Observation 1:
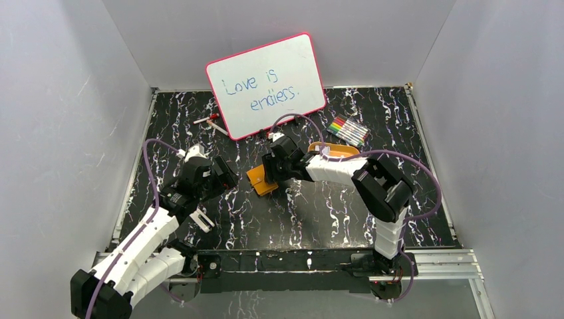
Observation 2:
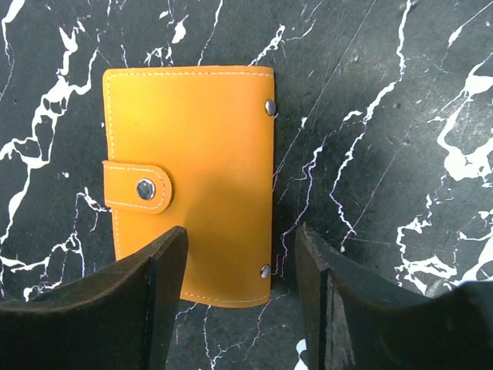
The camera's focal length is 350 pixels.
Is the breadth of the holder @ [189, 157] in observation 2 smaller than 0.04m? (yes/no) no
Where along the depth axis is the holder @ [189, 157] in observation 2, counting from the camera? Somewhere near 0.147m.
